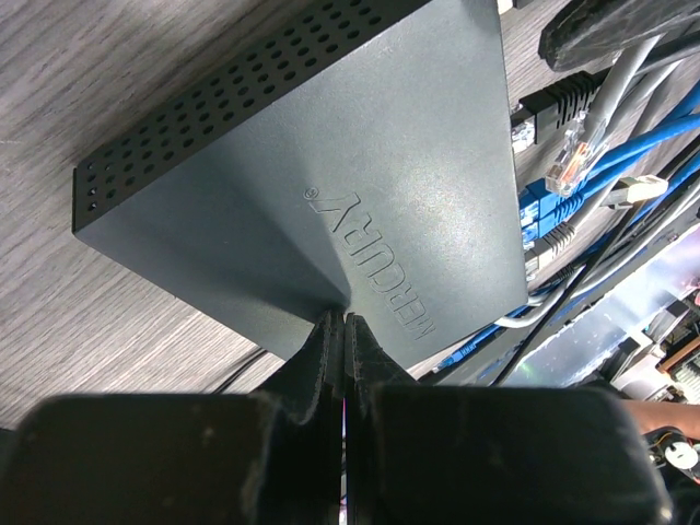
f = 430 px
Q: The surface at (601, 441) from the switch near (361, 142), distance?
A: About 7.9 cm apart.
Q: What's the length of the vector from the surface at (480, 121) to the surface at (464, 188)?
A: Roughly 2.1 cm in a straight line.
Q: Tell me how far into the scene the switch near (361, 142) sits, measured from the camera.
A: Somewhere near 9.8 cm.
